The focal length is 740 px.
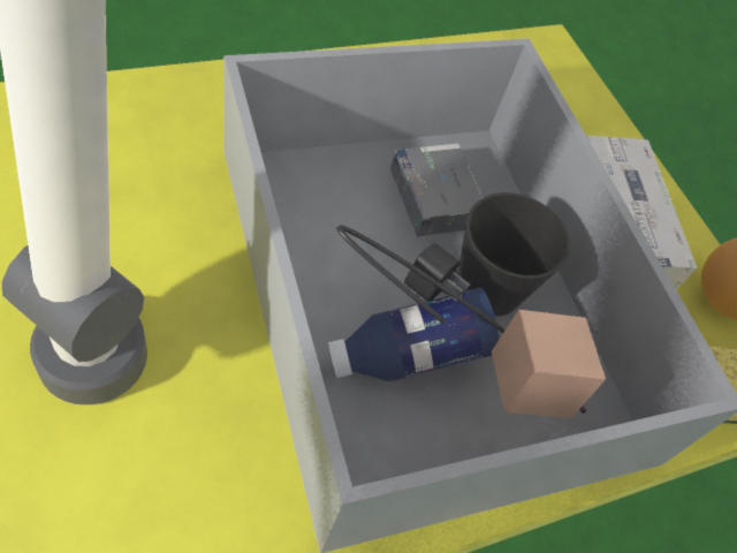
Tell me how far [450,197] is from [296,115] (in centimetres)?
16.9

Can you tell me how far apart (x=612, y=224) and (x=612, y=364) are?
127 mm

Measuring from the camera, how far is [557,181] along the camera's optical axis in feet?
2.290

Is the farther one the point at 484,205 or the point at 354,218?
the point at 354,218

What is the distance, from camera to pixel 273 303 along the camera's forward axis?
578 millimetres

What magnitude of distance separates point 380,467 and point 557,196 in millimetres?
309

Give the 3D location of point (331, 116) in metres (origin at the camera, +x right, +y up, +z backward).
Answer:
(-0.037, 0.158, -0.728)

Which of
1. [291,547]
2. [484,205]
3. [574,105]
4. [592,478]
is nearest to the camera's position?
[291,547]

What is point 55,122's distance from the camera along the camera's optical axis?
0.372m

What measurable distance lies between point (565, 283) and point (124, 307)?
0.412m

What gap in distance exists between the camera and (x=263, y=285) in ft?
2.020

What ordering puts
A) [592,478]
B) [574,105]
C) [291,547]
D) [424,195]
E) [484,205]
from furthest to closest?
[574,105]
[424,195]
[484,205]
[592,478]
[291,547]

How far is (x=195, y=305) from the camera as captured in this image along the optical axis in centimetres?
63.5

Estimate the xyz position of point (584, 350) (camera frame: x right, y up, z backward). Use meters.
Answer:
(0.153, -0.053, -0.522)

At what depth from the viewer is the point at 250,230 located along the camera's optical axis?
2.102ft

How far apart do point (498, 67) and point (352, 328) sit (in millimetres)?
306

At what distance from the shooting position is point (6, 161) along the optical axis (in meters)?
0.687

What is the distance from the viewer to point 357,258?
688mm

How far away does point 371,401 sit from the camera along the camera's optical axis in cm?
60.9

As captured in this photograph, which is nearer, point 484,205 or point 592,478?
point 592,478

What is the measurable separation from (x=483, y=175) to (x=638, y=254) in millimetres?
219

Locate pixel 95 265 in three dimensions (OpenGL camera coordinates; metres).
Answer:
(-0.174, 0.007, -0.468)

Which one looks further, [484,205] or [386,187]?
[386,187]
